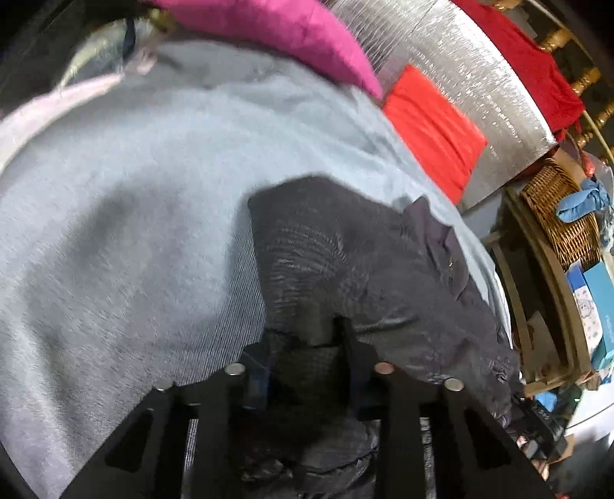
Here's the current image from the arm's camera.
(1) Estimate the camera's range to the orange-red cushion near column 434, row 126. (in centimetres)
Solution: Close to 54.7cm.
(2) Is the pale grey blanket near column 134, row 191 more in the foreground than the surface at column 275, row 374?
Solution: no
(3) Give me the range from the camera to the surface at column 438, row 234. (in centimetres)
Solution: I'd estimate 31.5cm.
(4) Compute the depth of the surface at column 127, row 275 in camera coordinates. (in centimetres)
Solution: Approximately 10.4cm.
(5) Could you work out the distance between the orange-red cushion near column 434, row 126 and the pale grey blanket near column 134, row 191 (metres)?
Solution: ~0.755m
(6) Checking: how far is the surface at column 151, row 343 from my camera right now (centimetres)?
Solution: I'd say 9.7cm.
